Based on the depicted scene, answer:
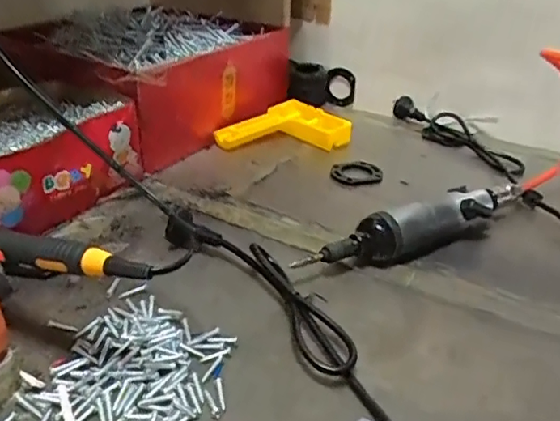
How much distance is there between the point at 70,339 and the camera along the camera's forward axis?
0.383 m

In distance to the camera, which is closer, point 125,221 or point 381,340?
point 381,340

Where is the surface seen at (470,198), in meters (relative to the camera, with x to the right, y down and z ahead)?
(0.172, -0.011, 0.501)

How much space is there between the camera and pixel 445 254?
0.484 m

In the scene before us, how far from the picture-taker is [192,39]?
0.691 meters

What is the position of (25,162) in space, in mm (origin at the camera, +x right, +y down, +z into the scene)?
(-211, -40, 459)

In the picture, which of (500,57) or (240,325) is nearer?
(240,325)

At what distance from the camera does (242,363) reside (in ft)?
1.220

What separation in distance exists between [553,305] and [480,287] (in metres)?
0.055

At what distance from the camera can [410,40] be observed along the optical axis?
75.3 cm

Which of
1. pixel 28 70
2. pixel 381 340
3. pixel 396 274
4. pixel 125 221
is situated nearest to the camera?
pixel 381 340

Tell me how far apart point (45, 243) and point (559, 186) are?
1.697 ft

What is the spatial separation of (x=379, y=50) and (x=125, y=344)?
2.054ft

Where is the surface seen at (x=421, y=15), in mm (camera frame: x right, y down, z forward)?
(168, -232, 660)

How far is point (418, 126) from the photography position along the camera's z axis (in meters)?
0.751

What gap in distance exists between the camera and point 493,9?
1.791 ft

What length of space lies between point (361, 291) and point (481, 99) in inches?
22.36

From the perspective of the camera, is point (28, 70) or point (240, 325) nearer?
point (240, 325)

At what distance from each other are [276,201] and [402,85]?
0.445m

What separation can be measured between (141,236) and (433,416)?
296mm

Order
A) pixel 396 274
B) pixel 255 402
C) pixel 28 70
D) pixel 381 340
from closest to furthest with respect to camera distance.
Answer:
1. pixel 255 402
2. pixel 381 340
3. pixel 396 274
4. pixel 28 70

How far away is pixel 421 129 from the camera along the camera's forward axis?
29.28 inches

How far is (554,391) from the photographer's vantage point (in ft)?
1.157
